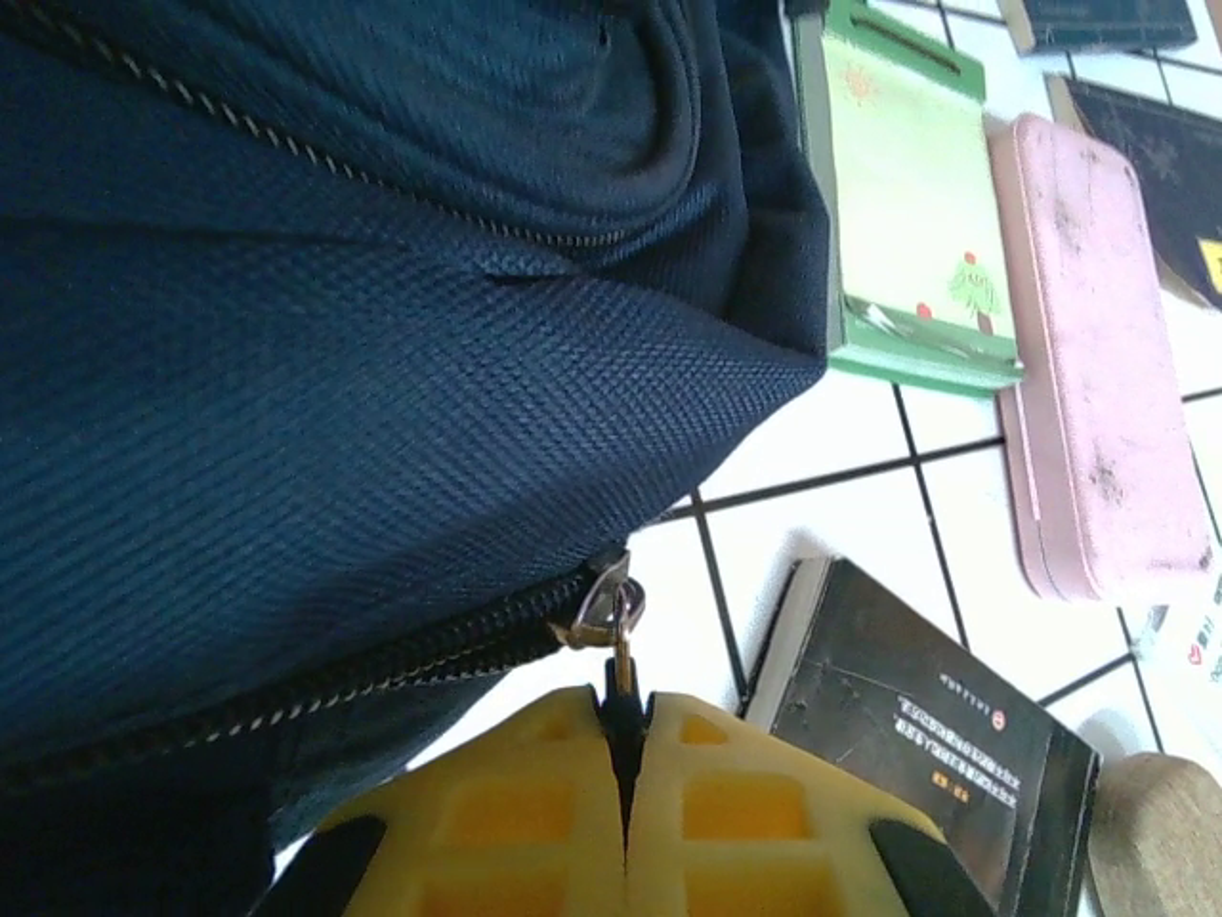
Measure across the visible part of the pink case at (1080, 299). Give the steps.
True size ≈ 20.2 cm
Endpoints: (1057, 122), (1122, 605)
Apparent size = √((1122 - 1057)² + (605 - 122)²) = 487 px
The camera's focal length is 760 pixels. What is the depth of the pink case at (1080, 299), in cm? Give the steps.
Distance from the camera = focal length · true size / apparent size = 760 · 20.2 / 487 = 31.5 cm
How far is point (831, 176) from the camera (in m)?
0.271
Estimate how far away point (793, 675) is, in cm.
21.0
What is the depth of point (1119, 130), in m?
0.386
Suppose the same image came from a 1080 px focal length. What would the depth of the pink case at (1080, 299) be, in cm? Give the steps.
Distance from the camera = focal length · true size / apparent size = 1080 · 20.2 / 487 = 44.8 cm
